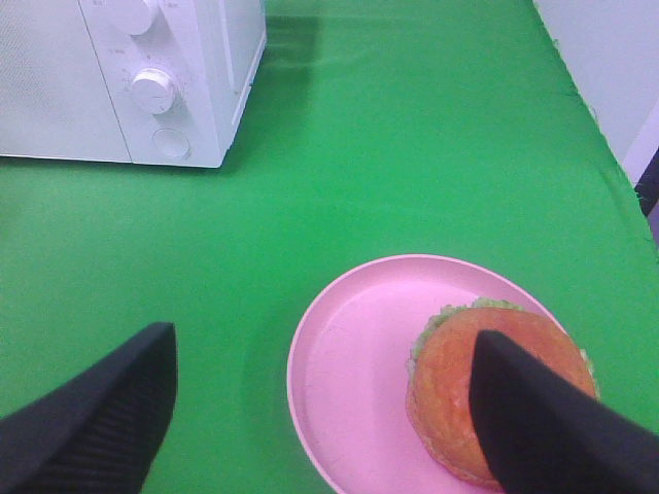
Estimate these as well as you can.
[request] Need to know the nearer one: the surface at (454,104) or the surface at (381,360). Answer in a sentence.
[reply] Of the surface at (454,104) and the surface at (381,360), the lower depth value goes to the surface at (381,360).
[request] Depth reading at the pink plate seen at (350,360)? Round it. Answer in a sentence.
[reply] The pink plate seen at (350,360) is at a depth of 37 cm.
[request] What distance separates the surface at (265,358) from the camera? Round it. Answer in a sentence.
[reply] Seen from the camera, the surface at (265,358) lies at a depth of 38 cm.
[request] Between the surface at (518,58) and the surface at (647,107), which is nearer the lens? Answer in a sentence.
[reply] From the camera's viewpoint, the closer of the surface at (647,107) and the surface at (518,58) is the surface at (647,107).
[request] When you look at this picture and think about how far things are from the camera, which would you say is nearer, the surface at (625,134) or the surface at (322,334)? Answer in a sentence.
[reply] Of the surface at (625,134) and the surface at (322,334), the lower depth value goes to the surface at (322,334).
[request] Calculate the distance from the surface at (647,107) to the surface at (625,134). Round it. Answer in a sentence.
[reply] The surface at (647,107) and the surface at (625,134) sit about 4 cm from each other.
